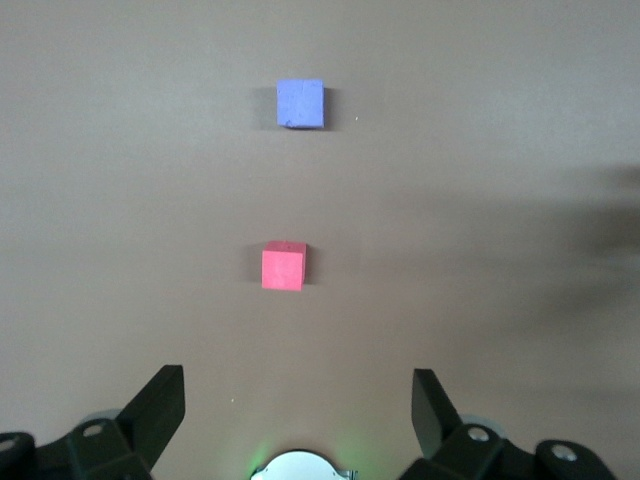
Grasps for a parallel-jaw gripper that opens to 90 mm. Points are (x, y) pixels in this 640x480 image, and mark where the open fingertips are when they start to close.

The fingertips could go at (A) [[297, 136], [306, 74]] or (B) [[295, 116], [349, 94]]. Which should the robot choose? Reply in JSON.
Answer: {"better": "A", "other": "finger_hits_object"}

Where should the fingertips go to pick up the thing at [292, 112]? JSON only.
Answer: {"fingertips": [[274, 106], [330, 105]]}

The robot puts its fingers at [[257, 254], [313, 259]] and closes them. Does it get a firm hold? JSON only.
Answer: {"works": true}

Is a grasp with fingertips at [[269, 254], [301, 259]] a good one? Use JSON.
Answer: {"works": false, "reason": "too_narrow"}

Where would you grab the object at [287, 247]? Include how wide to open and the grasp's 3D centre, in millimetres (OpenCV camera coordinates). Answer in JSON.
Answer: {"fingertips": [[260, 263], [311, 265]], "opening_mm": 81, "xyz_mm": [-58, 31, 605]}

